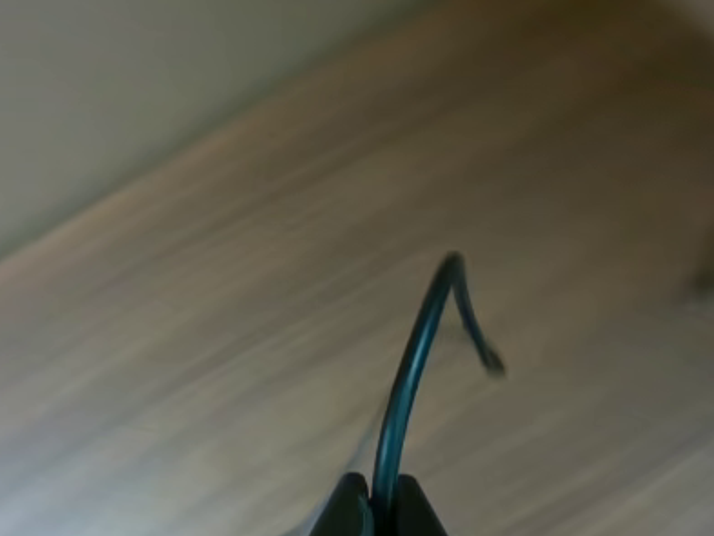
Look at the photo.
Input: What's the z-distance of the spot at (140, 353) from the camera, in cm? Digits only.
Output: 53.9
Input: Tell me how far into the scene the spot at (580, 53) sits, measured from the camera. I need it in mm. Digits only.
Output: 583
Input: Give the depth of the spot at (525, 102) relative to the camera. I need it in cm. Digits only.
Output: 57.2
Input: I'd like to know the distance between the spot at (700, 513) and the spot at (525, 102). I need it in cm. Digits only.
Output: 38.5
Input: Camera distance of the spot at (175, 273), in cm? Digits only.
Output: 56.7
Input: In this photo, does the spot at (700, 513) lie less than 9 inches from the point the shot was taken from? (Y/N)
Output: N.
